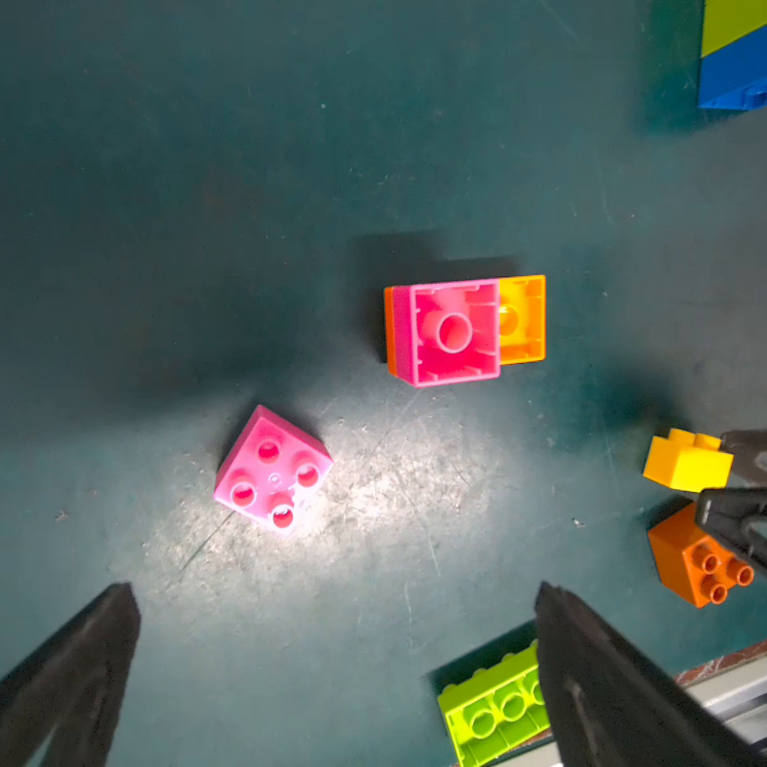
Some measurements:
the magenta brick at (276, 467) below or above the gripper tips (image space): above
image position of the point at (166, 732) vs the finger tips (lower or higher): lower
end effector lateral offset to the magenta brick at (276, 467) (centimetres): left 2.2
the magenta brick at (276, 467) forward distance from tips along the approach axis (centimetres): 5.6
